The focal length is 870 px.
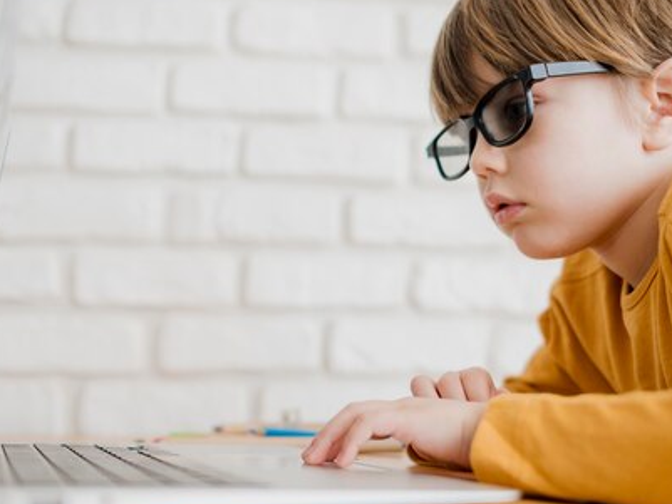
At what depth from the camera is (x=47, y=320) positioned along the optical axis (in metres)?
1.34

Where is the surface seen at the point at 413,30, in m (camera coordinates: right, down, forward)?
(0.13, -0.36, 1.43)

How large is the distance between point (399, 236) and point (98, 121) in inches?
20.1

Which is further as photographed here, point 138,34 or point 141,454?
point 138,34

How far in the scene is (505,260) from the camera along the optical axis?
1.38 metres

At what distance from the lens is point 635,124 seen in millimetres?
851

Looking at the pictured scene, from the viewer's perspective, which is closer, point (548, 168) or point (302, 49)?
point (548, 168)

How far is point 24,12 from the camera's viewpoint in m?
1.41

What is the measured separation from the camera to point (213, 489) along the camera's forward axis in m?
0.41

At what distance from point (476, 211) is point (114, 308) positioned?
1.93ft

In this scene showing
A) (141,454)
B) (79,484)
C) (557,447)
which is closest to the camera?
(79,484)

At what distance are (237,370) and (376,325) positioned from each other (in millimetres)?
228

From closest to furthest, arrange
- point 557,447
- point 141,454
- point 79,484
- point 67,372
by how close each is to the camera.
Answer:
point 79,484 < point 557,447 < point 141,454 < point 67,372

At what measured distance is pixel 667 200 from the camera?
2.16 feet

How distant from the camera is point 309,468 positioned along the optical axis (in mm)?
633

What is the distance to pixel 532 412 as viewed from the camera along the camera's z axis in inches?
22.2

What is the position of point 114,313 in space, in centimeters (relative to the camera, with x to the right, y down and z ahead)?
(-34, 10, 135)

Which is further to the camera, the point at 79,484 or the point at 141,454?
the point at 141,454

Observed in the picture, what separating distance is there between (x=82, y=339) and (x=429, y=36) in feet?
2.41

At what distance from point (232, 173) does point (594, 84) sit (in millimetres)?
690

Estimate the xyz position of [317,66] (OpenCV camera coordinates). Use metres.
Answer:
(-0.03, -0.30, 1.42)

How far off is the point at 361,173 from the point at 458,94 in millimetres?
475

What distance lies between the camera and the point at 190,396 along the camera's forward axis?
1.34 metres
